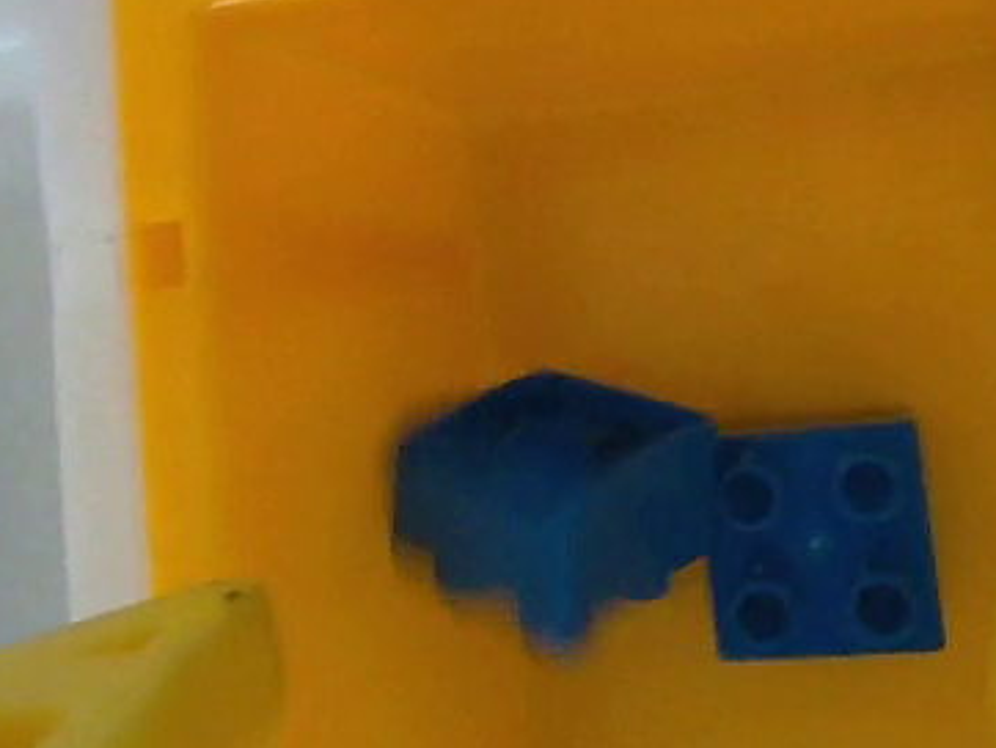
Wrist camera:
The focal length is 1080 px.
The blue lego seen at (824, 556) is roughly 30 millimetres across.
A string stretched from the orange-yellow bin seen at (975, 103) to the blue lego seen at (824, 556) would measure 72 millimetres.
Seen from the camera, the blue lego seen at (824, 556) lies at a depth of 147 millimetres.
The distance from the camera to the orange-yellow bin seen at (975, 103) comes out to 166 millimetres.
